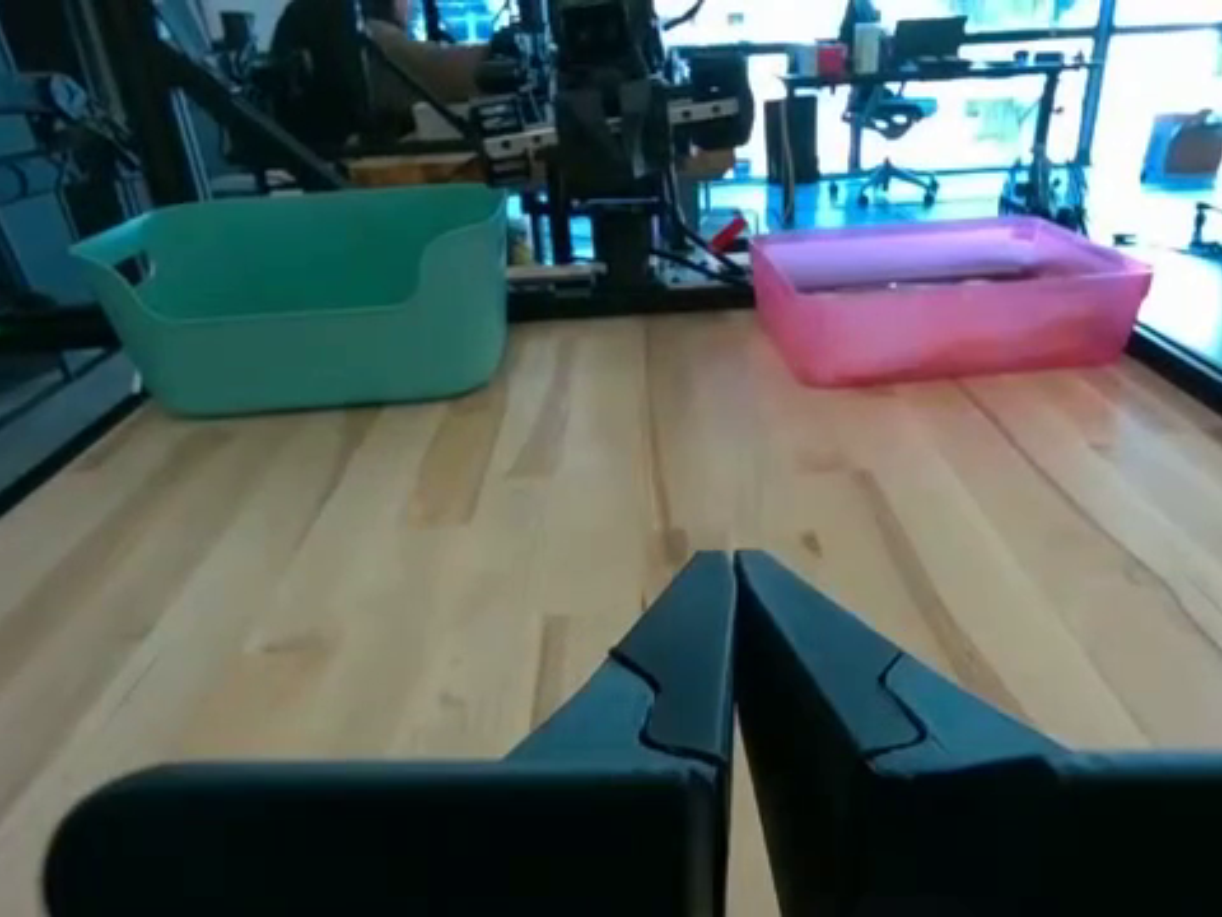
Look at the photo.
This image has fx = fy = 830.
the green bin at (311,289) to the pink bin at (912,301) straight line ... 48 centimetres.
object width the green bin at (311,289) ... 25 centimetres.
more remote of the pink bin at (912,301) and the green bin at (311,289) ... The green bin.
